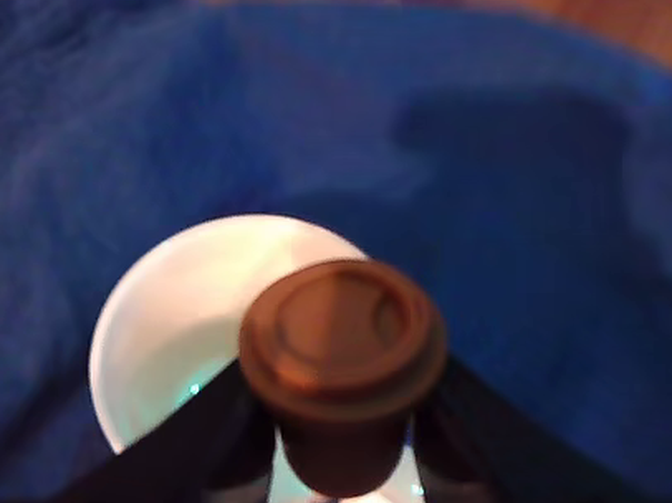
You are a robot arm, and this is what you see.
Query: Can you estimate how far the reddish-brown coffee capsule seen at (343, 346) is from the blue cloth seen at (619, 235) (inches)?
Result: Approx. 9.0 inches.
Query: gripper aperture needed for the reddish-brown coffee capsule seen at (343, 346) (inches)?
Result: Approx. 1.1 inches.
